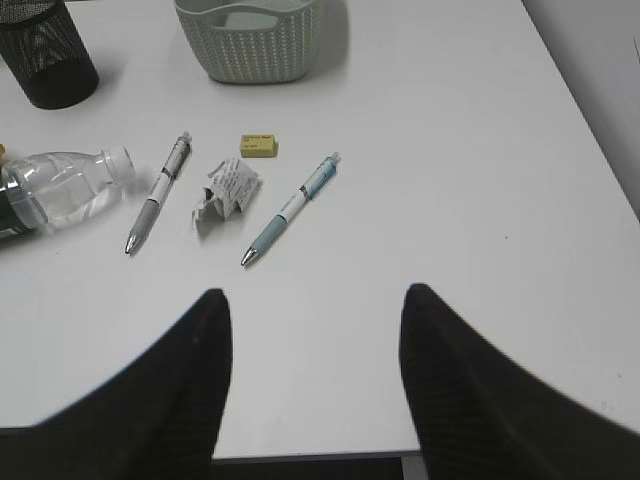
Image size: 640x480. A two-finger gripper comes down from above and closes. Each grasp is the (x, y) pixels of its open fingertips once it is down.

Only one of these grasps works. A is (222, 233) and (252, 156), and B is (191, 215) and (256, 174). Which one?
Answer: A

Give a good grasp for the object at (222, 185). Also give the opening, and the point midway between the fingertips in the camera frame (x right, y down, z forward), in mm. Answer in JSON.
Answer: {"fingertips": [[204, 181], [250, 201]], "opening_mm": 50, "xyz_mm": [-82, -26, 426]}

